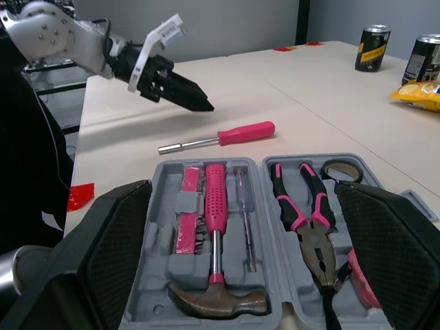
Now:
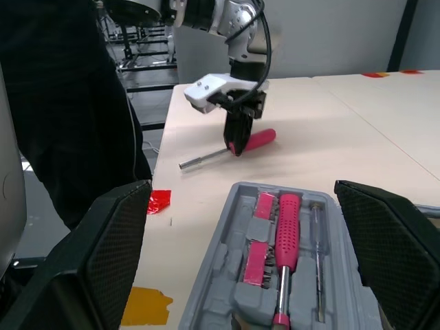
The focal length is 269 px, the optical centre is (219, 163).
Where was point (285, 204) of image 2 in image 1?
[211, 174]
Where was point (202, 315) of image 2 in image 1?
[138, 295]
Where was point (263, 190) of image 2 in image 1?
[188, 164]
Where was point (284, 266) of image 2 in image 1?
[215, 230]
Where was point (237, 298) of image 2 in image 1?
[171, 269]
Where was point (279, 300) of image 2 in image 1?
[212, 261]
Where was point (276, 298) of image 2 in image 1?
[209, 261]
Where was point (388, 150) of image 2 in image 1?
[300, 113]
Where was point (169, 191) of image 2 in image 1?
[92, 184]
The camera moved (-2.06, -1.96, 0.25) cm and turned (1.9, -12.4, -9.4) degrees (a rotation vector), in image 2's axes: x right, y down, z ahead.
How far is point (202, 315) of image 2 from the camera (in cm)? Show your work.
Match in image 1: (138, 295)
Lens distortion: small
Corrected for the turn = (138, 295) rotated by (-1.9, 12.4, 9.4) degrees = (177, 290)
Disparity in x = 177 - 202 = -25 px
Pixels from centre = 177 - 219 = -42 px
Depth = (focal length * move right - pixels from centre * move ahead) / disparity = (269 * (-2.06) - (-42) * 0.25) / (-25) = (-554.14 - (-10.5)) / (-25) = -543.64 / (-25) = 21.7 cm
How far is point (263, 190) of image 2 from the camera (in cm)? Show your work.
Match in image 1: (188, 164)
Lens distortion: small
Corrected for the turn = (188, 164) rotated by (-1.9, 12.4, 9.4) degrees = (246, 173)
Disparity in x = 246 - 263 = -17 px
Pixels from centre = 246 - 219 = 27 px
Depth = (focal length * move right - pixels from centre * move ahead) / disparity = (269 * (-2.06) - 27 * 0.25) / (-17) = (-554.14 - 6.75) / (-17) = -560.89 / (-17) = 33.0 cm
